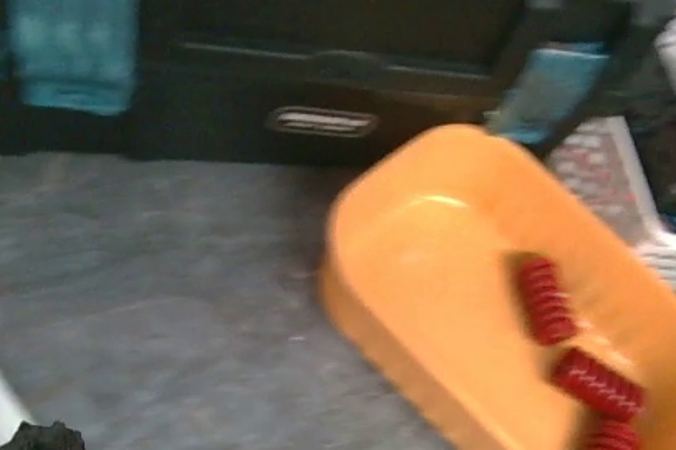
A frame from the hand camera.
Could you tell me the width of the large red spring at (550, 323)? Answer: 2.8 cm.
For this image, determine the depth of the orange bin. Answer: 43.8 cm.
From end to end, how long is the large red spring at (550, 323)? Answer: 5.9 cm.
